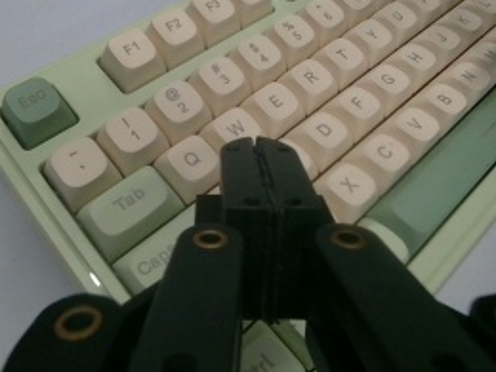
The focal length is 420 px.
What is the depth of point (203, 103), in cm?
14.0
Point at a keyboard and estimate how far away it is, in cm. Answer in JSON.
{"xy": [340, 54], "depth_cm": 16.0}
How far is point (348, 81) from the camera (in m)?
0.16
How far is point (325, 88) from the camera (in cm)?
15.2
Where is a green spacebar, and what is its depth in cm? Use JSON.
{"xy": [416, 206], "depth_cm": 13.0}
